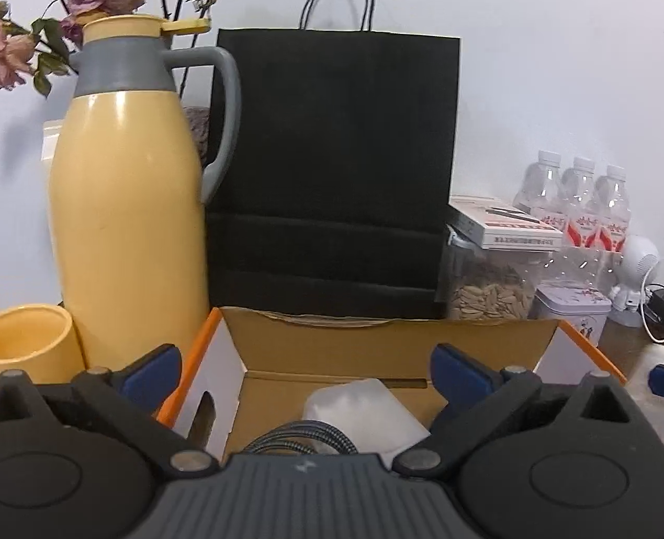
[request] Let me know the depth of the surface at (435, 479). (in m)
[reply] Looks like 0.059 meters.
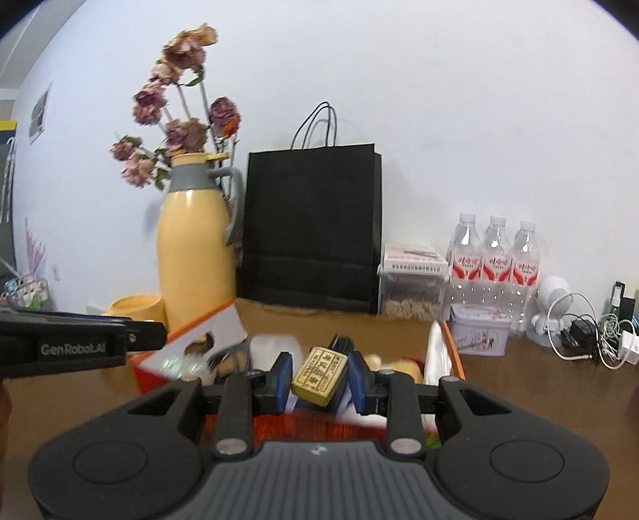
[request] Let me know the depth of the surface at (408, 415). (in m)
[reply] Looks like 0.069 meters.
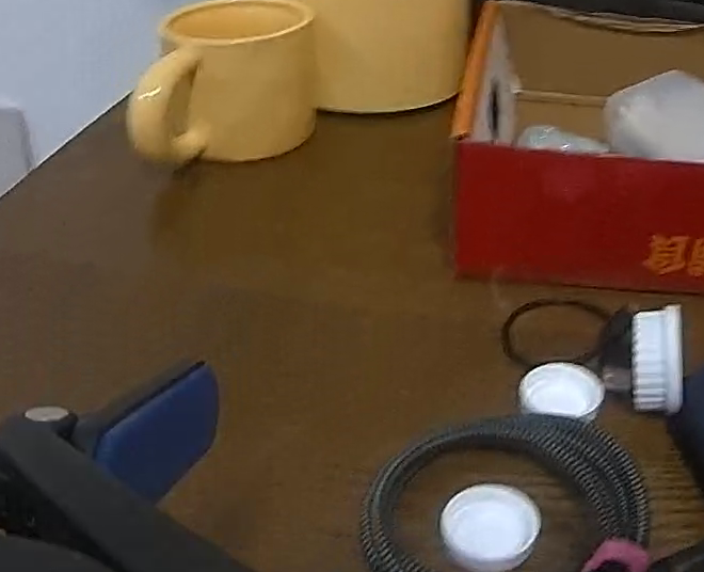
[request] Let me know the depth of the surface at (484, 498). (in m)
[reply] Looks like 0.251 meters.
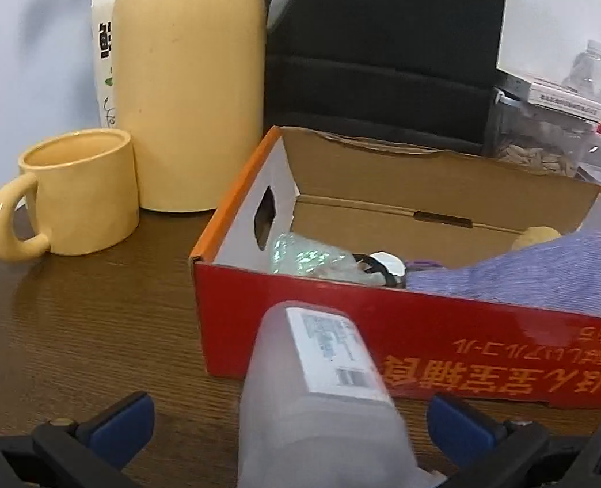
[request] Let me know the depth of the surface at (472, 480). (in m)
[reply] Looks like 0.069 meters.
